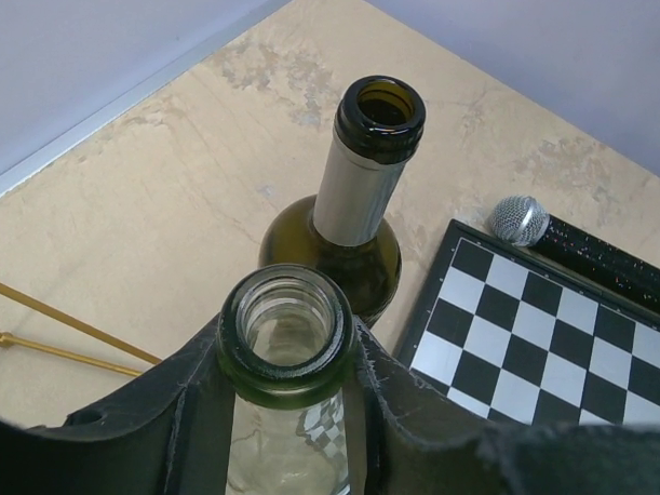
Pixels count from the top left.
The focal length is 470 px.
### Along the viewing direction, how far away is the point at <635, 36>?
50 centimeters

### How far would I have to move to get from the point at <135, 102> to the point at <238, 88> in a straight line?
11 centimeters

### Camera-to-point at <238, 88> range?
53 centimeters

